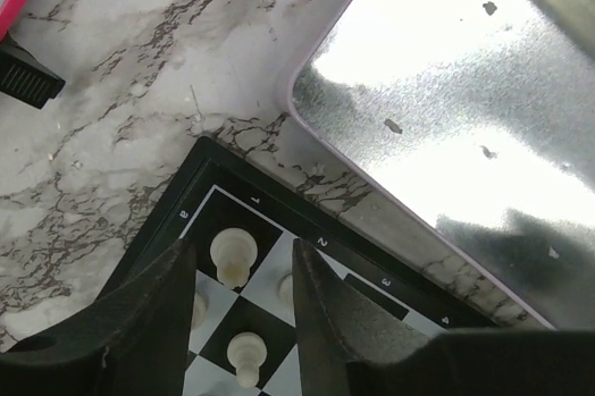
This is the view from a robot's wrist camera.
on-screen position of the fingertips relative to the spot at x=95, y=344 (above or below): above
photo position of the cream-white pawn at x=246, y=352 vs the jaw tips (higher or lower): lower
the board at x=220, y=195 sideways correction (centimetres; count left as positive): 1.0
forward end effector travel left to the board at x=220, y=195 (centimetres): 3.8
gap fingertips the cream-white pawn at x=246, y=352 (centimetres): 6.7
